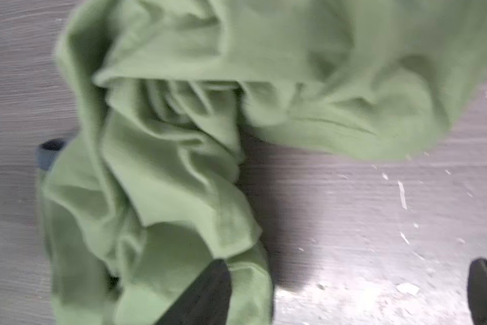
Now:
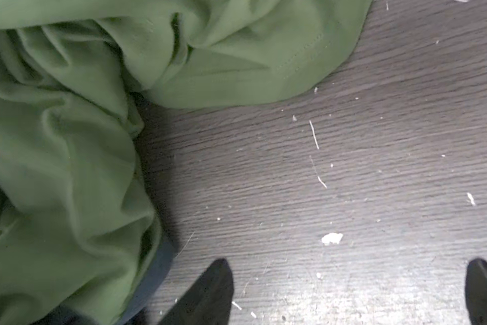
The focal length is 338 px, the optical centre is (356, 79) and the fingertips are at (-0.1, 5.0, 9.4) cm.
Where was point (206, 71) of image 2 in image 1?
[306, 117]
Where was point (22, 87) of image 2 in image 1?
[165, 125]
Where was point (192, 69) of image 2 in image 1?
[296, 114]
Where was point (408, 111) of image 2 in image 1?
out of view
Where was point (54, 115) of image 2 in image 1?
[192, 153]
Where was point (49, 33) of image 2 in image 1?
[196, 85]
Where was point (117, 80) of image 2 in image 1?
[234, 119]
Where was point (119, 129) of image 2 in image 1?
[234, 163]
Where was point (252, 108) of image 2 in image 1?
[345, 158]
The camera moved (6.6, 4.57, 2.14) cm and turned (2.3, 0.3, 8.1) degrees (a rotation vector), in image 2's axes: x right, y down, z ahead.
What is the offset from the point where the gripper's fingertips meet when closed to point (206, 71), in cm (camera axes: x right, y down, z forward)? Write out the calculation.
Same point in image 1: (306, 117)
Lens distortion: small
Without the rotation = (306, 117) rotated by (-2.3, -0.3, -8.1) degrees = (311, 138)
Parallax in x = 311 - 206 = 105 px
Pixels from centre = 311 - 356 = -45 px
Depth = (focal length * move right - pixels from centre * move ahead) / parallax = (338 * 6.6 - (-45) * 2.14) / 105 = (2230.8 - (-96.3)) / 105 = 2327.1 / 105 = 22.2 cm
Right of the camera = (x - centre x) * depth / focal length = (206 - 356) * 22.2 / 338 = -9.9 cm
Down from the camera = (y - centre y) * depth / focal length = (71 - 79) * 22.2 / 338 = -0.5 cm
Offset = (right, down, depth) - fingertips = (-9.9, -0.5, 22.2) - (-0.1, 5.0, 9.4) = (-9.8, -5.5, 12.8) cm
Is that point where the fingertips would close? no
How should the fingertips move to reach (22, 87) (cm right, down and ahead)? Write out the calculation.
Same point in image 1: (165, 125)
Lens distortion: small
Without the rotation = (165, 125) rotated by (-2.3, -0.3, -8.1) degrees = (171, 166)
Parallax in x = 171 - 22 = 149 px
Pixels from centre = 171 - 356 = -185 px
Depth = (focal length * move right - pixels from centre * move ahead) / parallax = (338 * 6.6 - (-185) * 2.14) / 149 = (2230.8 - (-395.9)) / 149 = 2626.7 / 149 = 17.6 cm
Right of the camera = (x - centre x) * depth / focal length = (22 - 356) * 17.6 / 338 = -17.4 cm
Down from the camera = (y - centre y) * depth / focal length = (87 - 79) * 17.6 / 338 = 0.4 cm
Offset = (right, down, depth) - fingertips = (-17.4, 0.4, 17.6) - (-0.1, 5.0, 9.4) = (-17.3, -4.6, 8.2) cm
Is that point where the fingertips would close? no
